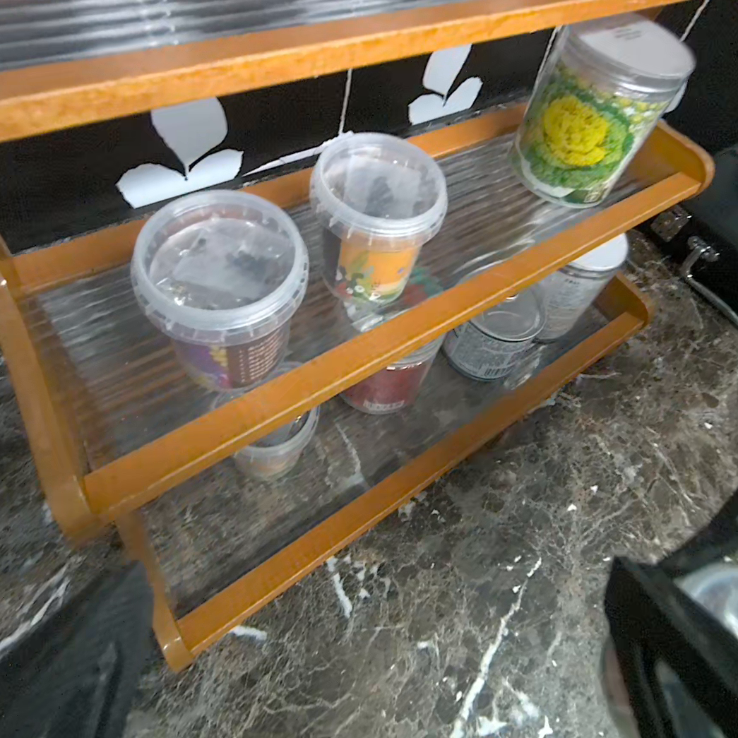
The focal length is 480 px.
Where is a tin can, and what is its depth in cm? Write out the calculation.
Pixel: (487, 343)
Edge pixels: (453, 366), (543, 317)
Span in the image = sqrt((543 - 453)^2 + (366 - 317)^2) = 102 px
Real span ≈ 8.4 cm
Depth = focal length * real span / span in the image = 480 * 8.4 / 102 = 39.5 cm
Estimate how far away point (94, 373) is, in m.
0.227
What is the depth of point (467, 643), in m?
0.321
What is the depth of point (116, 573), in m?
0.086
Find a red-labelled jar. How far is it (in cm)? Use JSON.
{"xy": [384, 393], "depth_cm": 36.6}
